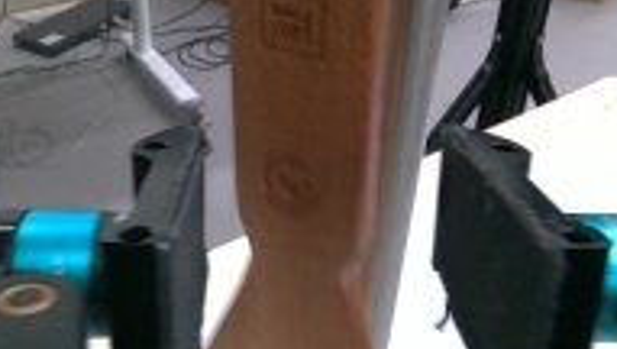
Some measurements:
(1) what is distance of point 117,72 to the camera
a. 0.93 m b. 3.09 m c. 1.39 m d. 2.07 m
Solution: d.
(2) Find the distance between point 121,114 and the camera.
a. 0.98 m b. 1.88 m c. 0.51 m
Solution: b.
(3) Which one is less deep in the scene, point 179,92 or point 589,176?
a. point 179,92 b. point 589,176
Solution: b.
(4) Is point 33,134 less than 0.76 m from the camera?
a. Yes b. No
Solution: b.
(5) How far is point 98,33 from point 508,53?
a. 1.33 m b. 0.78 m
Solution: a.
